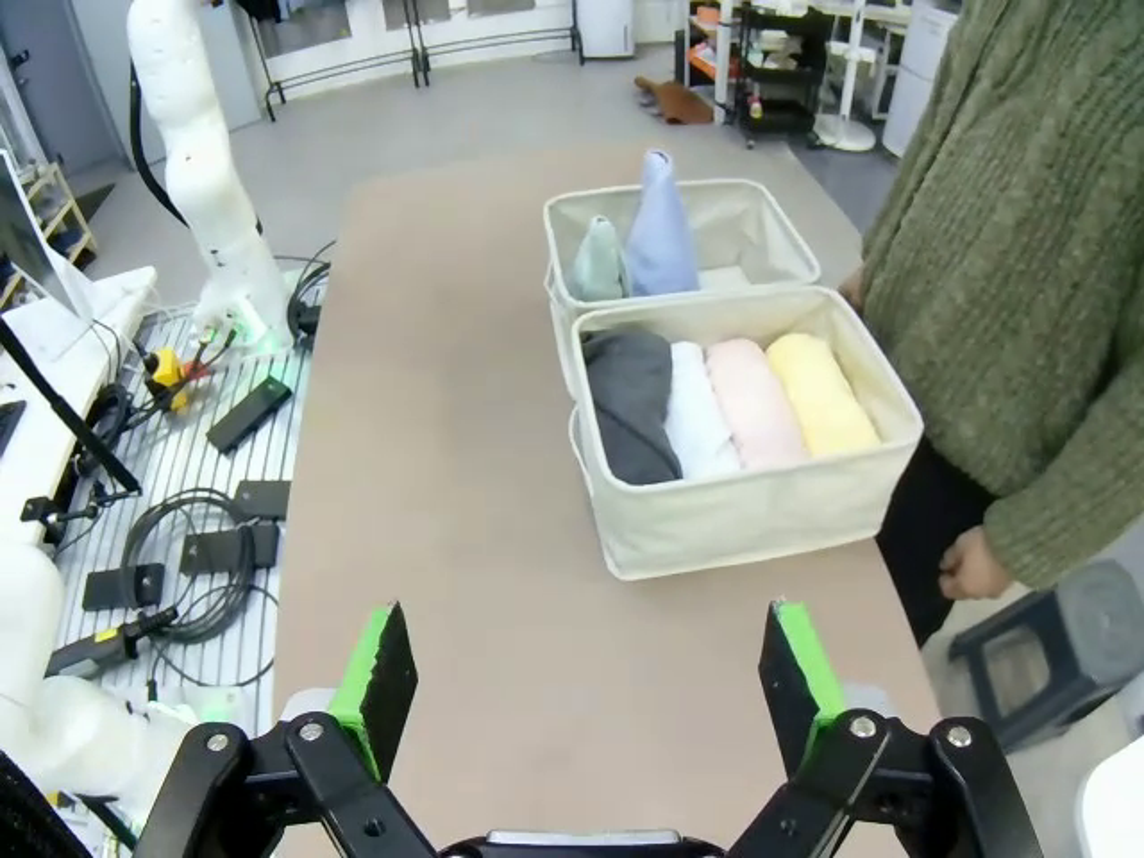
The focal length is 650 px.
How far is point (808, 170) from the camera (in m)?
2.741
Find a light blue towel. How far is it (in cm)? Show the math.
Location: (597, 277)
Edges: (574, 262), (622, 255)
Apparent span = √((622 - 574)² + (262 - 255)²) = 49 px
True span ≈ 5.0 cm
Distance = focal length × true span / apparent span = 650 × 5.0 / 49 = 66.3 cm
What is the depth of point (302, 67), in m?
3.598
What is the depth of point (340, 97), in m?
3.661
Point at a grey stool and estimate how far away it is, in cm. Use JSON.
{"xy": [1085, 621], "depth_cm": 95.4}
